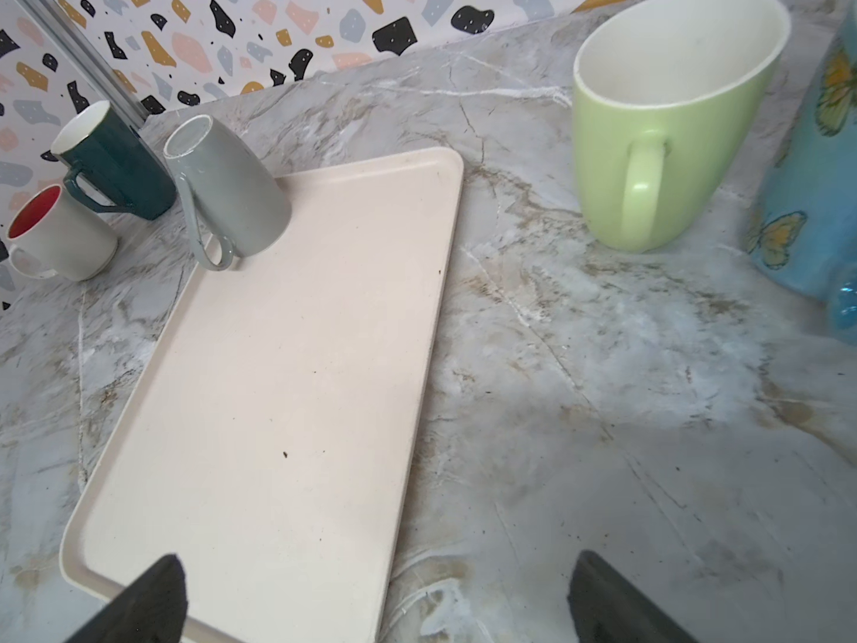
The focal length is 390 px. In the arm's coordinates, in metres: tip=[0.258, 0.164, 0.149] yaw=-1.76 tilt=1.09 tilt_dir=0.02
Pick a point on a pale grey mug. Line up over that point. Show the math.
Pale grey mug: at (232, 196)
Spot straight below the gripper: (477, 604)
Offset right in the image ≈ -0.167 m
Offset up in the image ≈ 0.288 m
Image right, in the arm's axes = (cos(yaw), sin(yaw)) = (cos(-1.76), sin(-1.76)) = (-0.188, -0.982)
Image up, in the arm's axes = (-sin(yaw), cos(yaw)) = (0.982, -0.188)
Move = offset right * image right + offset up * image up = -0.167 * (-0.188, -0.982) + 0.288 * (0.982, -0.188) = (0.314, 0.110) m
Goal = tip + move = (0.258, 0.164) + (0.314, 0.110) = (0.572, 0.274) m
Length of the move = sqrt(0.314^2 + 0.110^2) = 0.333 m
Already lined up (within 0.02 m)? 0.333 >= 0.02, so no
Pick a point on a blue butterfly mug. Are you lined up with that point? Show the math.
Blue butterfly mug: at (842, 169)
Spot straight below the gripper: (477, 604)
Offset right in the image ≈ 0.175 m
Offset up in the image ≈ 0.133 m
Image right, in the arm's axes = (cos(yaw), sin(yaw)) = (cos(-1.76), sin(-1.76)) = (-0.188, -0.982)
Image up, in the arm's axes = (-sin(yaw), cos(yaw)) = (0.982, -0.188)
Move = offset right * image right + offset up * image up = 0.175 * (-0.188, -0.982) + 0.133 * (0.982, -0.188) = (0.098, -0.197) m
Goal = tip + move = (0.258, 0.164) + (0.098, -0.197) = (0.356, -0.033) m
Length of the move = sqrt(0.098^2 + (-0.197)^2) = 0.220 m
Lined up (within 0.02 m)? 0.220 >= 0.02, so no
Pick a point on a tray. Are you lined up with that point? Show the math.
Tray: at (252, 470)
Spot straight below the gripper: (477, 604)
Offset right in the image ≈ -0.149 m
Offset up in the image ≈ 0.077 m
Image right, in the arm's axes = (cos(yaw), sin(yaw)) = (cos(-1.76), sin(-1.76)) = (-0.188, -0.982)
Image up, in the arm's axes = (-sin(yaw), cos(yaw)) = (0.982, -0.188)
Move = offset right * image right + offset up * image up = -0.149 * (-0.188, -0.982) + 0.077 * (0.982, -0.188) = (0.104, 0.132) m
Goal = tip + move = (0.258, 0.164) + (0.104, 0.132) = (0.362, 0.296) m
Length of the move = sqrt(0.104^2 + 0.132^2) = 0.168 m
Lined up (within 0.02 m)? 0.168 >= 0.02, so no
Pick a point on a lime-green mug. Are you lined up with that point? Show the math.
Lime-green mug: at (674, 69)
Spot straight below the gripper: (477, 604)
Offset right in the image ≈ 0.149 m
Offset up in the image ≈ 0.227 m
Image right, in the arm's axes = (cos(yaw), sin(yaw)) = (cos(-1.76), sin(-1.76)) = (-0.188, -0.982)
Image up, in the arm's axes = (-sin(yaw), cos(yaw)) = (0.982, -0.188)
Move = offset right * image right + offset up * image up = 0.149 * (-0.188, -0.982) + 0.227 * (0.982, -0.188) = (0.195, -0.189) m
Goal = tip + move = (0.258, 0.164) + (0.195, -0.189) = (0.453, -0.025) m
Length of the move = sqrt(0.195^2 + (-0.189)^2) = 0.272 m
Lined up (within 0.02 m)? 0.272 >= 0.02, so no
